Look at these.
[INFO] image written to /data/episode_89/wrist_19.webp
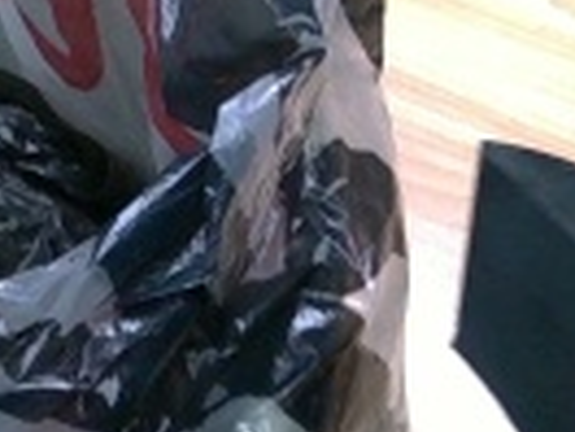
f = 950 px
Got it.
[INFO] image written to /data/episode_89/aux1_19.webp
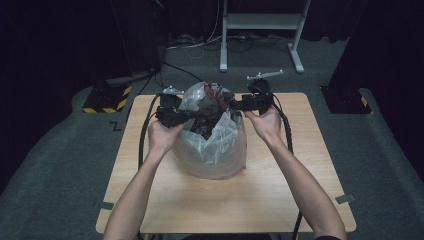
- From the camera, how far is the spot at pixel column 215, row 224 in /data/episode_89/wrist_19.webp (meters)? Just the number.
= 0.14
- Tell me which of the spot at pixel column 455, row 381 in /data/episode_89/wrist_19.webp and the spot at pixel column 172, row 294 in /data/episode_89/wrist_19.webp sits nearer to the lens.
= spot at pixel column 172, row 294 in /data/episode_89/wrist_19.webp
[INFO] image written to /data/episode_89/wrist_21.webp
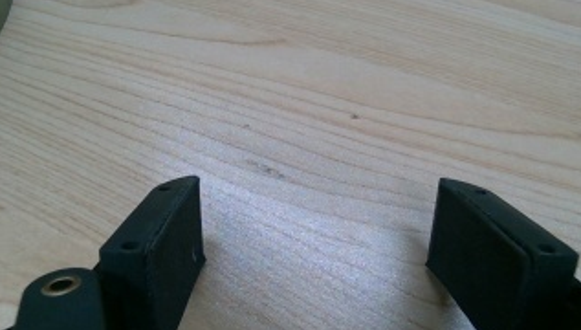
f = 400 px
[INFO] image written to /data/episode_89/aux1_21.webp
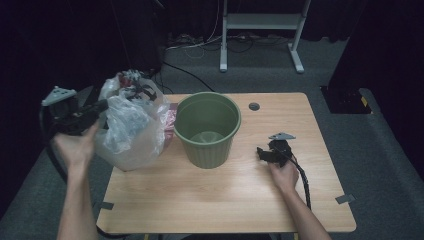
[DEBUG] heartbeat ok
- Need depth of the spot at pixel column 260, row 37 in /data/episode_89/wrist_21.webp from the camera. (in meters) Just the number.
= 0.15
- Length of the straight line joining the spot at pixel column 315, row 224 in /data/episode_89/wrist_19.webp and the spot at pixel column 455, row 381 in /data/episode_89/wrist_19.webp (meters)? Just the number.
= 0.19
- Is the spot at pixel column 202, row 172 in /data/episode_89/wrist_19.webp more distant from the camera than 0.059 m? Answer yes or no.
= Yes
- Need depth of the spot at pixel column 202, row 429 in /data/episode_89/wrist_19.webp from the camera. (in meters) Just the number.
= 0.14
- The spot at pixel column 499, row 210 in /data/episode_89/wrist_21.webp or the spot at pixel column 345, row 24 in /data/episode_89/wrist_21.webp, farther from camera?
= spot at pixel column 345, row 24 in /data/episode_89/wrist_21.webp
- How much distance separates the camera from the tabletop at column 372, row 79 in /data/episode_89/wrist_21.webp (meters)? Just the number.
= 0.14
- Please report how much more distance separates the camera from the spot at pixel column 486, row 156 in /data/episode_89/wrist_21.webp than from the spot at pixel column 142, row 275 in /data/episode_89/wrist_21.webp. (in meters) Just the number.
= 0.06
